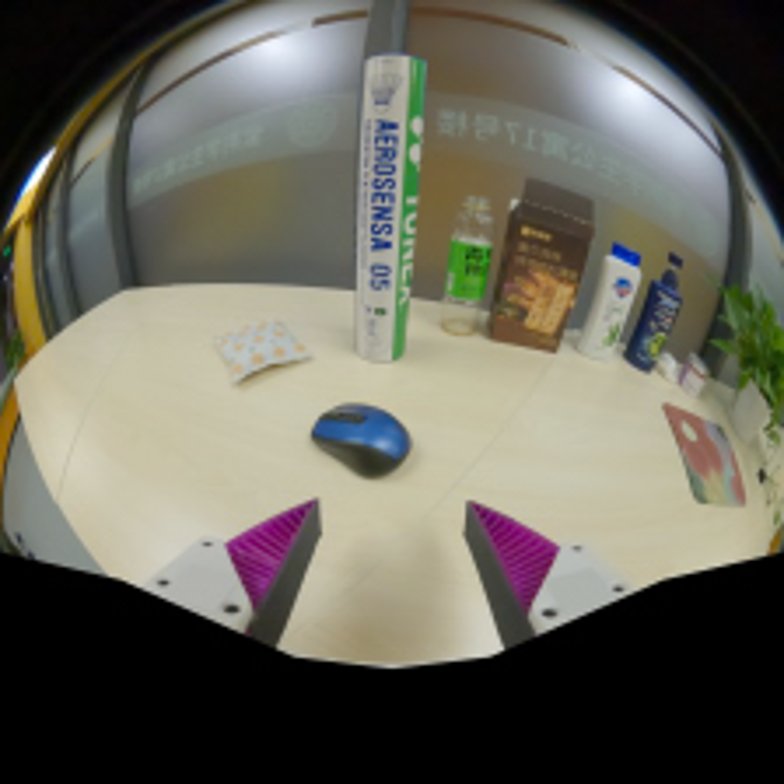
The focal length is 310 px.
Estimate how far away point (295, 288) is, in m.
0.579
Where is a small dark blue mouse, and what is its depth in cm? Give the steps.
Location: (372, 442)
Opposite edges: (344, 463), (379, 411)
Apparent size = sqrt((379 - 344)^2 + (463 - 411)^2) = 63 px
True size: about 5.4 cm
Depth = focal length * true size / apparent size = 310 * 5.4 / 63 = 26.6 cm
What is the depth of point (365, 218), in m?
0.281
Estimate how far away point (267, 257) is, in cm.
64.7
